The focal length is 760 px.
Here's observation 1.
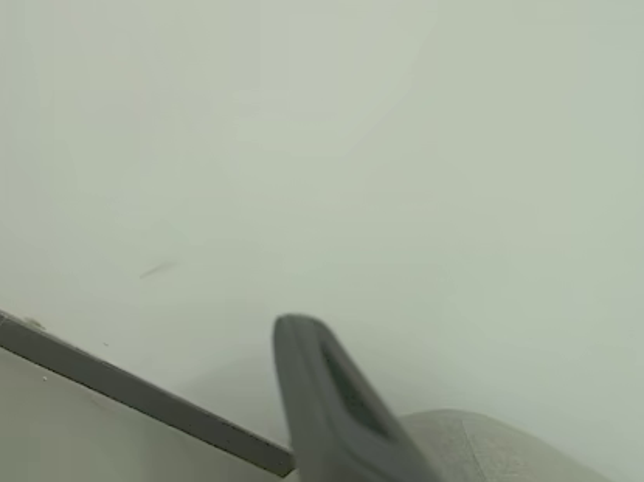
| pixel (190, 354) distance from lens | 36.3 in |
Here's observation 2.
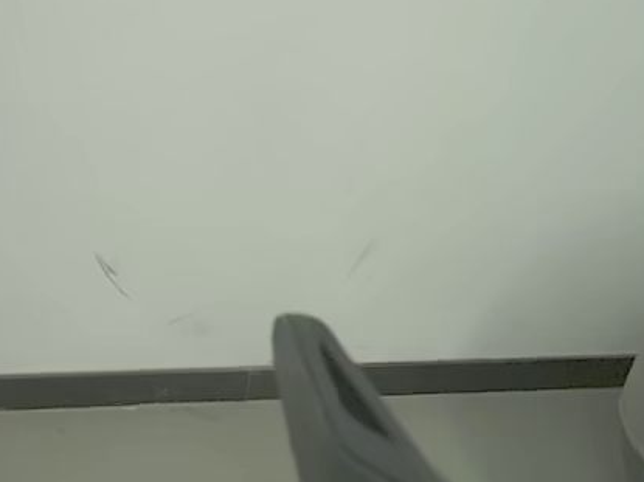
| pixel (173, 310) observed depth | 32.3 in |
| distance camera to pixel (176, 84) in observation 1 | 27.6 in |
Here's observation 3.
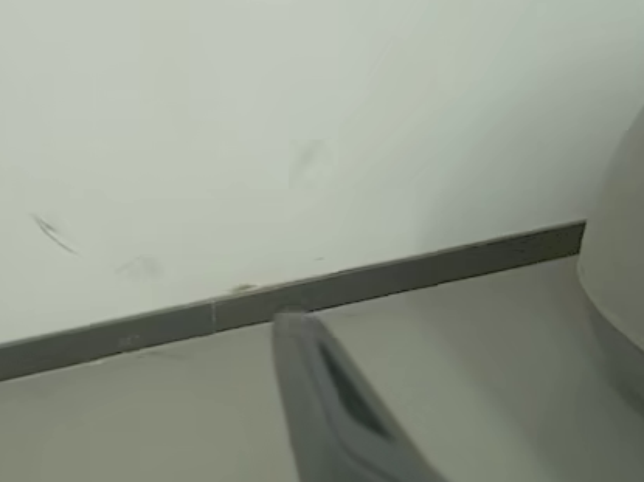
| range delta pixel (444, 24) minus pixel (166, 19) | 4.3 in |
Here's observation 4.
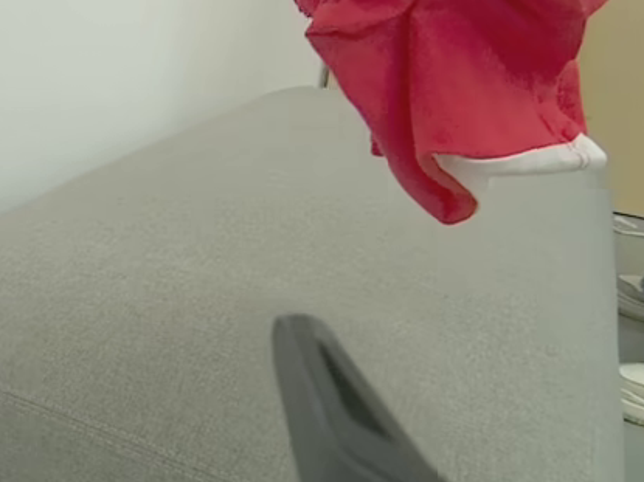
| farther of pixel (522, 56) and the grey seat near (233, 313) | the grey seat near (233, 313) |
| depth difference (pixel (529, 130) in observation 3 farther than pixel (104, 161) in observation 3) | 6.9 in |
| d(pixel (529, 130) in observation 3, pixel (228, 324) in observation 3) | 15.3 in |
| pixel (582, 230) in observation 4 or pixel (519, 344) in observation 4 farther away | pixel (582, 230) in observation 4 |
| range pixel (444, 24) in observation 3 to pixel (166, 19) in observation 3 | 10.7 in |
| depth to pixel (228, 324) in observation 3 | 34.4 in |
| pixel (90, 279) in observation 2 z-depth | 30.4 in |
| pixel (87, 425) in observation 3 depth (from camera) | 29.3 in |
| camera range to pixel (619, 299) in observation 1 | 38.5 in |
